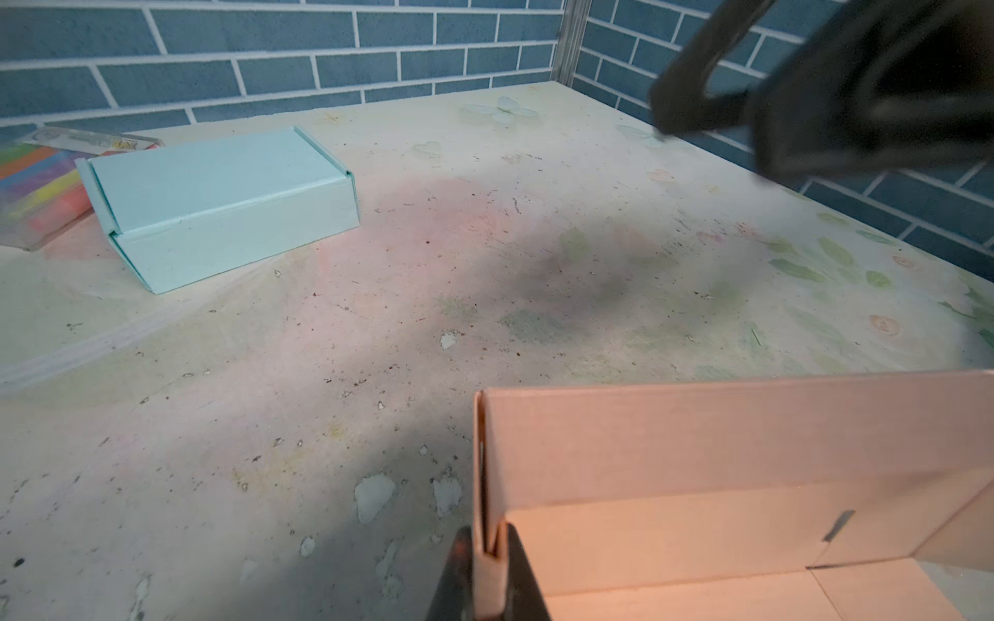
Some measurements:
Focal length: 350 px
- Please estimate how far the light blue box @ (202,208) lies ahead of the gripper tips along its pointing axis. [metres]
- 0.181 m
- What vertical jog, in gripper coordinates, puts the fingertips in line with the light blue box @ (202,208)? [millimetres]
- 57 mm up
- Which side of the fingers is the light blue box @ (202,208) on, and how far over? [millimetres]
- 181 mm left
